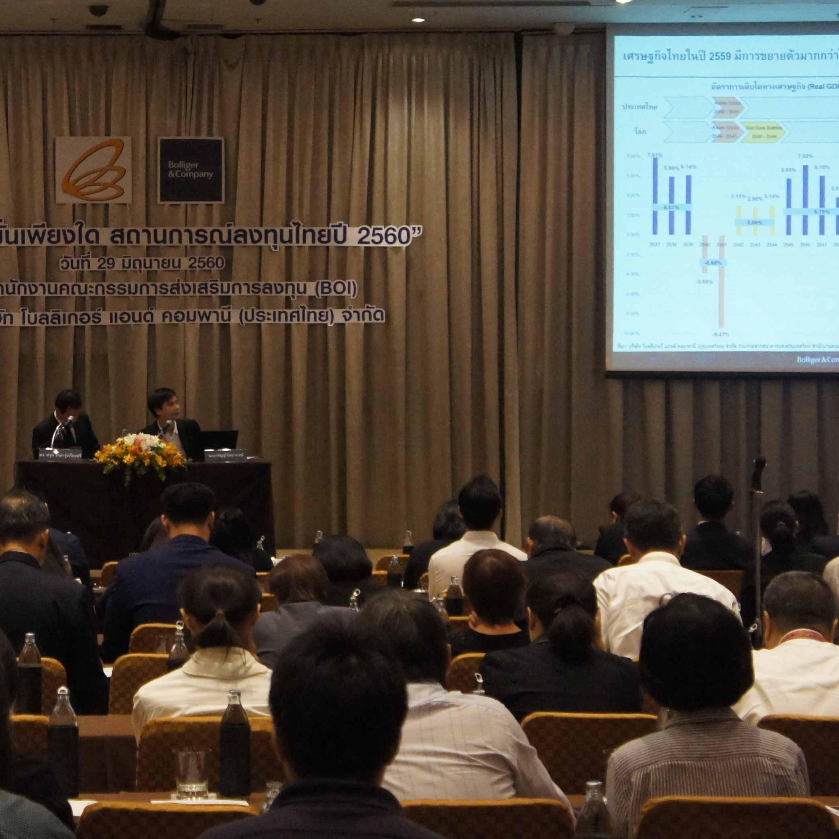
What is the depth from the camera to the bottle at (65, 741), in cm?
574.0
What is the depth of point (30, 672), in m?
6.647
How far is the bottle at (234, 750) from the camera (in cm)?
574.0
